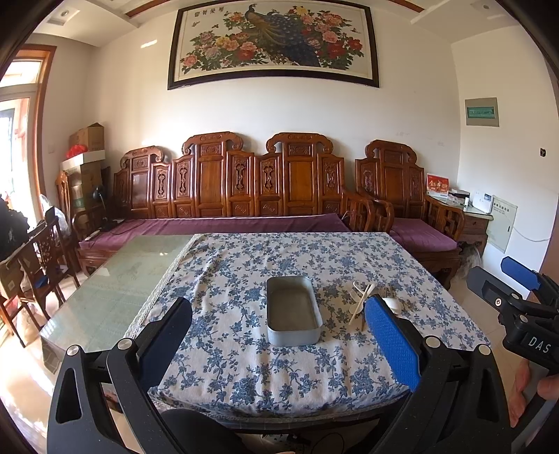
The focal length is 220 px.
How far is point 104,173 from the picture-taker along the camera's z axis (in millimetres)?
1554

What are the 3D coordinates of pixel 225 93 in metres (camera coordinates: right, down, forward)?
(-0.439, -1.180, 1.439)

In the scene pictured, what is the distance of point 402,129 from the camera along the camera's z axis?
1.516m

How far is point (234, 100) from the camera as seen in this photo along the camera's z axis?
1.464 metres

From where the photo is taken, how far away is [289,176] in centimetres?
162.3

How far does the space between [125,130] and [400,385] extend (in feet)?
8.148

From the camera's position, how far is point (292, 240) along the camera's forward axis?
0.967 metres

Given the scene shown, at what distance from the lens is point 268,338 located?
0.464 metres

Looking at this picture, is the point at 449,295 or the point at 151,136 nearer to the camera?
the point at 449,295

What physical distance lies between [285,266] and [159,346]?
0.694m

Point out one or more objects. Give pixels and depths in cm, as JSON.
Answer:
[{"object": "empty grey metal tray", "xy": [292, 311], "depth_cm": 55.3}, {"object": "blue floral tablecloth", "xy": [245, 279], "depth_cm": 68.6}]

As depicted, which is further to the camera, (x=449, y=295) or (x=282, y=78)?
(x=282, y=78)

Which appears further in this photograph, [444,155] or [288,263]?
[444,155]

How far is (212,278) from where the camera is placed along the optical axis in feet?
2.249

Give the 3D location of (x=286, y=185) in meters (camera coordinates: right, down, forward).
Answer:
(0.057, -0.403, 1.635)

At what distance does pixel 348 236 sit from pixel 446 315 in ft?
2.034

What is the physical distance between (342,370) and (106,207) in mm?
2075

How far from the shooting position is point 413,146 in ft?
5.131
